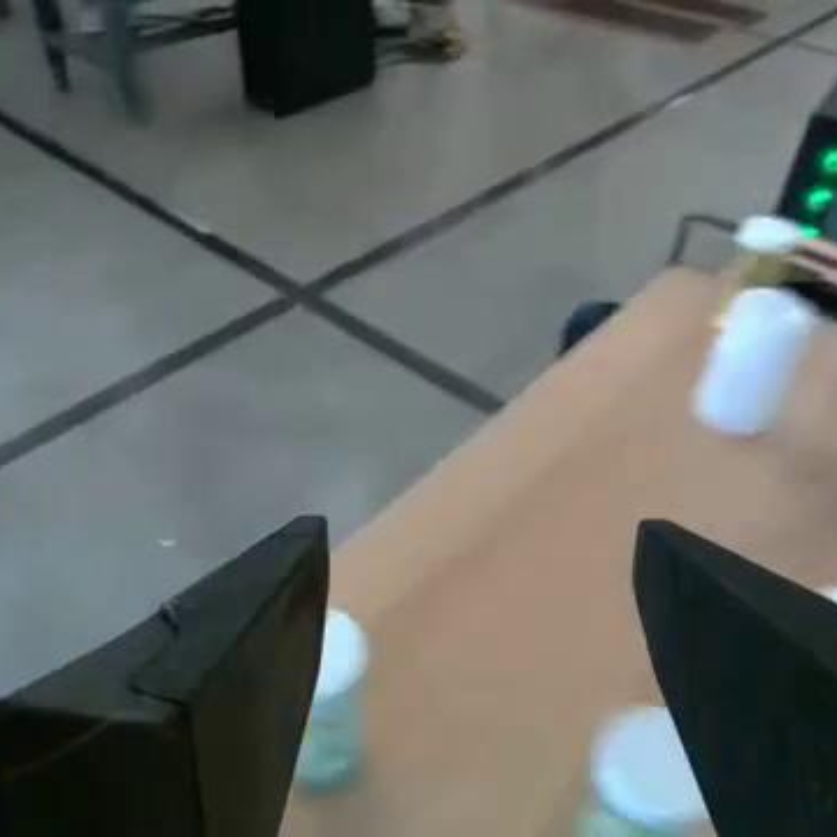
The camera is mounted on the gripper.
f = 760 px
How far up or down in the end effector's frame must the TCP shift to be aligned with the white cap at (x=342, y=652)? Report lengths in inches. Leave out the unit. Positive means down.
2.5
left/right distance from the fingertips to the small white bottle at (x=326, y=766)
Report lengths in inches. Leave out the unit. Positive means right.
-1.6
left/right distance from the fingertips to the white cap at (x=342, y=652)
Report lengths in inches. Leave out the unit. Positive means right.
-1.2
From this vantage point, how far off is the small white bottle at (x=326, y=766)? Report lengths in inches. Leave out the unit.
8.5
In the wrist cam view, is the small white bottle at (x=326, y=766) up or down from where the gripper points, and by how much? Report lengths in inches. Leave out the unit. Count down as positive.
4.3
